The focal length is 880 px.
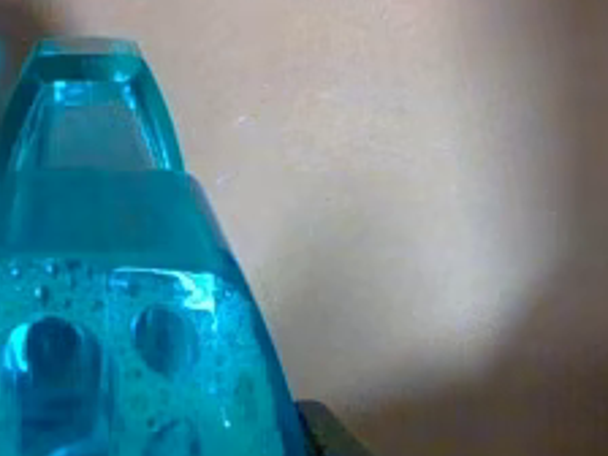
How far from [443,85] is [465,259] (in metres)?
0.04

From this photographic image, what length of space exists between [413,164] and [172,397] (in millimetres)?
160

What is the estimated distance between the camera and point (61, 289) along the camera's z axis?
7.0 centimetres

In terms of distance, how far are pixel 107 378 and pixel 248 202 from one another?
0.15m

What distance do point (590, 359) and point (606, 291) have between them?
0.058 feet

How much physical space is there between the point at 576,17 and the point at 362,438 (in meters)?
0.12

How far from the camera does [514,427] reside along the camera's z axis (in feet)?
0.80

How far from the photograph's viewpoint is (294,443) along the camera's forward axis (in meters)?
0.08

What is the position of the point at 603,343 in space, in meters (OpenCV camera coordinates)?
(0.072, 0.028, 0.244)

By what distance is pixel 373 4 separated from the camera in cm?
21.5

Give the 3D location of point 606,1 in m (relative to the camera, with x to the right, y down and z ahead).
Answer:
(0.071, -0.055, 0.227)

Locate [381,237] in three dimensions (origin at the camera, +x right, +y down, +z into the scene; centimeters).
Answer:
(1.8, 0.2, 22.7)

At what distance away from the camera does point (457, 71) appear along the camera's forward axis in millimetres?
223

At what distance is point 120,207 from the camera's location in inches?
3.22

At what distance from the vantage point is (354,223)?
22.5cm

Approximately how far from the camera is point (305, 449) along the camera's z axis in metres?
0.08

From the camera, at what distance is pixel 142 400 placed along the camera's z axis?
0.232ft

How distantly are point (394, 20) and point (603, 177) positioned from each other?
0.07m
